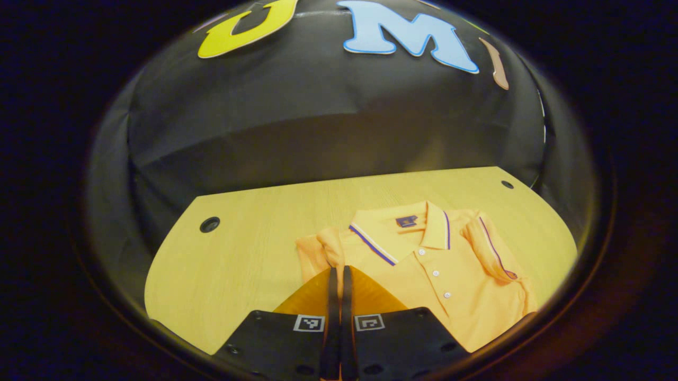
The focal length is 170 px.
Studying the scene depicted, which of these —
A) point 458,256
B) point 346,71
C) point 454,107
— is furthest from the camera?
point 454,107

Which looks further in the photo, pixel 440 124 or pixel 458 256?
pixel 440 124

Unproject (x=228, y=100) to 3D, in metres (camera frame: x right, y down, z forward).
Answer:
(-0.264, -0.256, 0.278)

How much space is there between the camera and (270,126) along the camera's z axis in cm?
33.3

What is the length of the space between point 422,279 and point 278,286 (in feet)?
0.610

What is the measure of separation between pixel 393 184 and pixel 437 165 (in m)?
0.180

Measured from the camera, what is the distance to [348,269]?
132 mm

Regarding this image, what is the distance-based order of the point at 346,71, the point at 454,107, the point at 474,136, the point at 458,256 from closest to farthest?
the point at 458,256 → the point at 346,71 → the point at 454,107 → the point at 474,136

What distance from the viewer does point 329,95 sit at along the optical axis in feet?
1.016

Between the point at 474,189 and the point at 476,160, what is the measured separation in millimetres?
189

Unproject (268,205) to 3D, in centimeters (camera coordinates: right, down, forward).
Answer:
(-15.2, 2.4, 34.0)

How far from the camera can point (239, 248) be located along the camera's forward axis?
237mm

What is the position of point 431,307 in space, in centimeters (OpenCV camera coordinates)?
(11.0, 15.1, 13.5)

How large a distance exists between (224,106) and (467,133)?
0.674 meters

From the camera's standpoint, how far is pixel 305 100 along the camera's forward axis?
1.020 feet

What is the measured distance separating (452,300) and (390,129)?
40.1 cm

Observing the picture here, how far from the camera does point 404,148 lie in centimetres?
39.6

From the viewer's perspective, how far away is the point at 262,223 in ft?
0.961

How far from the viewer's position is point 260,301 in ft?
0.514

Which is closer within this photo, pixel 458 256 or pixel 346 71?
pixel 458 256

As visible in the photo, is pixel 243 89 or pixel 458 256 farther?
pixel 243 89

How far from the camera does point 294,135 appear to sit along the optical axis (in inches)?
13.91

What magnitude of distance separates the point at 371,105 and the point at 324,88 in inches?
4.41
